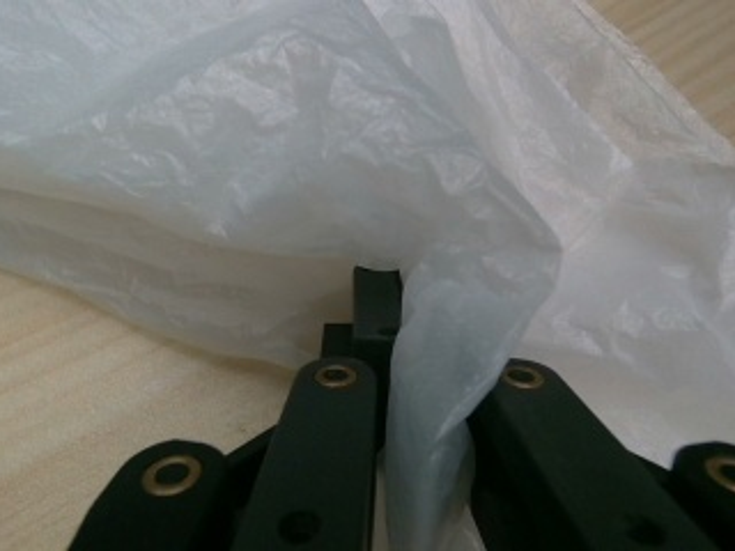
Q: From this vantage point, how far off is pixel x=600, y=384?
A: 0.092 m
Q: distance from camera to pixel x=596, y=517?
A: 0.050 m
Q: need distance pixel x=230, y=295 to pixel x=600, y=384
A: 0.071 m
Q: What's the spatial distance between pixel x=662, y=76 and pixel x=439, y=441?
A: 0.140 m
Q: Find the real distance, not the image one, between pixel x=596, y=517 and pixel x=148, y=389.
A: 0.090 m
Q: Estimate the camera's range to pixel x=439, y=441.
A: 0.072 m
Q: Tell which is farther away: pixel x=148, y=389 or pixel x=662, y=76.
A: Pixel x=662, y=76
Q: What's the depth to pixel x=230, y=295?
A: 0.096 m
